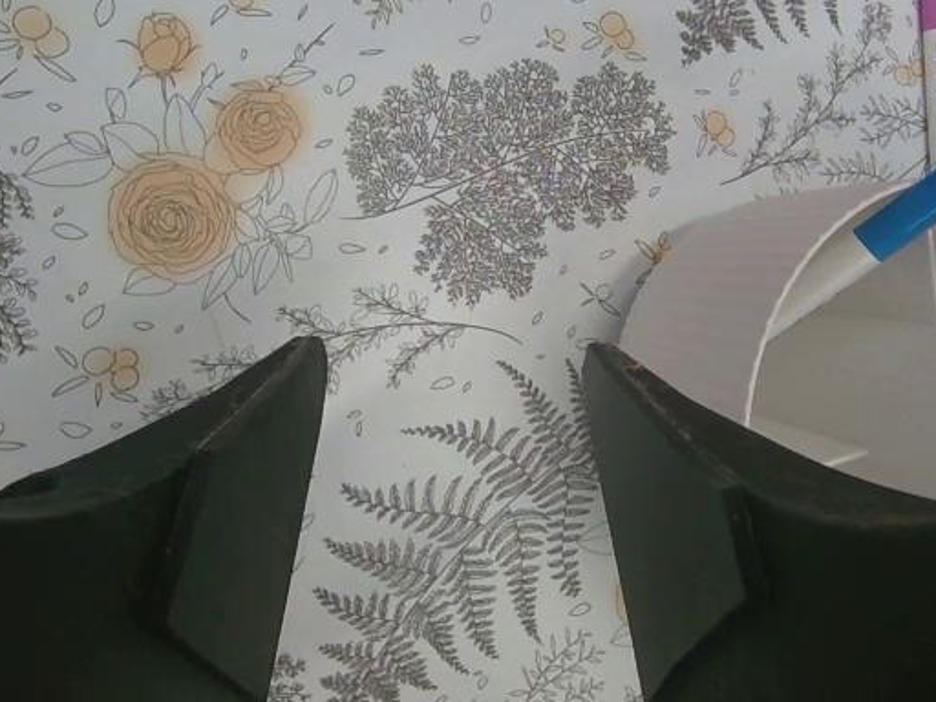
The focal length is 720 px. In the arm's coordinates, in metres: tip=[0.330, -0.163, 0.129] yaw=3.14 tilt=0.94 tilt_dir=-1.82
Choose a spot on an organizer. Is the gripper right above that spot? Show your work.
Organizer: at (748, 304)
Going straight down, the gripper lands at: (358, 327)
Gap right in the image ≈ 0.094 m
Gap up in the image ≈ 0.009 m
Image right, in the arm's axes = (cos(yaw), sin(yaw)) = (cos(3.14), sin(3.14)) = (-1.000, 0.002)
Image up, in the arm's axes = (-sin(yaw), cos(yaw)) = (-0.002, -1.000)
Move = gap right × image right + gap up × image up = 0.094 × (-1.000, 0.002) + 0.009 × (-0.002, -1.000) = (-0.094, -0.009) m
New position = tip + move = (0.330, -0.163) + (-0.094, -0.009) = (0.236, -0.172) m
Distance to move = √((-0.094)² + (-0.009)²) = 0.094 m
Lined up (within 0.02 m)? 0.094 ≥ 0.02, so no
